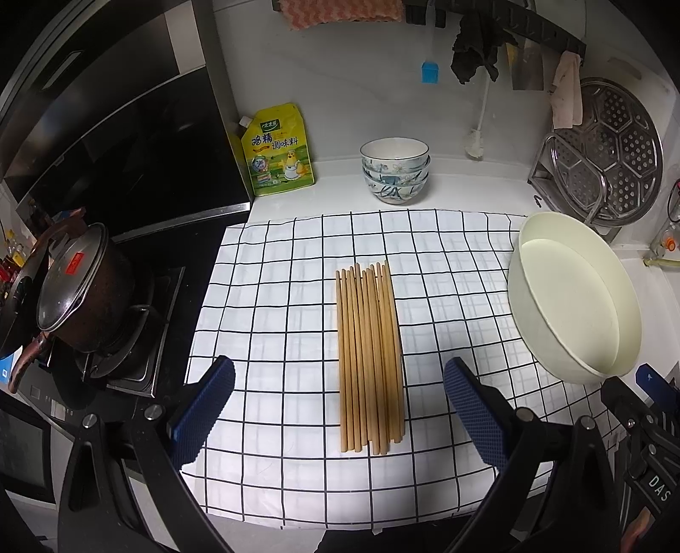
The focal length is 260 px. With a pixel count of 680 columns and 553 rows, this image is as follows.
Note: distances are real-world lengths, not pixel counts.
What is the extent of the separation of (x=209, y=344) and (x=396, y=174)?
1.218ft

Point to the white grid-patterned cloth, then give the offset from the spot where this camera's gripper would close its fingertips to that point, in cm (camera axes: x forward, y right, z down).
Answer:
[276,298], offset (22.6, -8.7, -1.6)

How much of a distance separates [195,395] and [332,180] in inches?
20.07

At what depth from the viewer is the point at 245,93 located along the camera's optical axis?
0.36m

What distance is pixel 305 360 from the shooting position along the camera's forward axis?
0.30 m

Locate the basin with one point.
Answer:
(574, 302)

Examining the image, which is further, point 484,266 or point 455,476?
point 484,266

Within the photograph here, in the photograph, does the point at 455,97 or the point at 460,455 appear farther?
the point at 455,97

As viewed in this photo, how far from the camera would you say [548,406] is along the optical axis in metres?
0.23

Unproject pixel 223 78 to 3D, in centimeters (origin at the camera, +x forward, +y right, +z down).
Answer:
(31.1, -20.1, -36.0)

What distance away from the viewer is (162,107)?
0.923 ft

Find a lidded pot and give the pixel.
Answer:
(81,294)

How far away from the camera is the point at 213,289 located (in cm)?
36.3

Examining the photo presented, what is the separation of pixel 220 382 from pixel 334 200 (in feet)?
1.43

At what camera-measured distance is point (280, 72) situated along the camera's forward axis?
338 millimetres

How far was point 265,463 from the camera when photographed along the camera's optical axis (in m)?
0.23

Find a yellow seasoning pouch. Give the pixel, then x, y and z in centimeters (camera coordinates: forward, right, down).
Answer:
(279,151), at (45.1, -11.8, -26.0)

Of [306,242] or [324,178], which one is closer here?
[306,242]

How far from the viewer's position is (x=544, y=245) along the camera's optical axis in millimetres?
350

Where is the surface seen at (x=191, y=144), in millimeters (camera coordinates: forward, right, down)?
(355, -260, -248)

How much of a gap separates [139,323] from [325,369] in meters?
0.28
